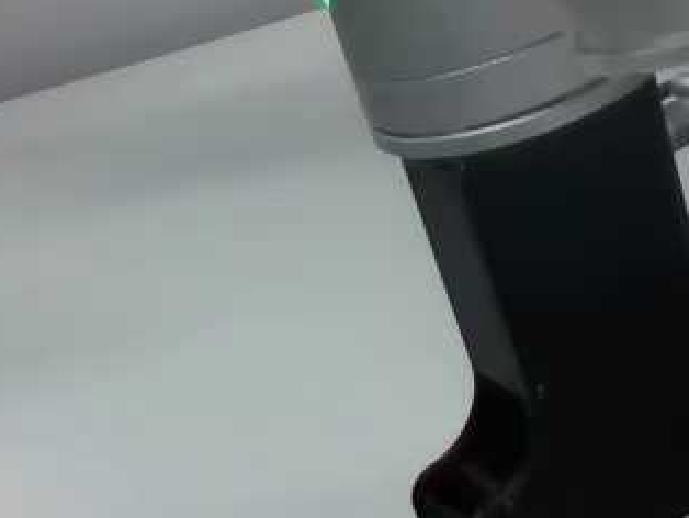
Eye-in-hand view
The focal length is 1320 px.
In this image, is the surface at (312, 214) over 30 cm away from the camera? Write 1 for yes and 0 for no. 1
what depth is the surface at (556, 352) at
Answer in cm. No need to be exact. 24 cm
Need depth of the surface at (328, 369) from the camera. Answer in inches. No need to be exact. 18 in
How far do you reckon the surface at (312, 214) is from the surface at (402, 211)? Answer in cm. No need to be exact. 4 cm
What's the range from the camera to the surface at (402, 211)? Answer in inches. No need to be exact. 20 in
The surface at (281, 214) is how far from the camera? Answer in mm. 537 mm
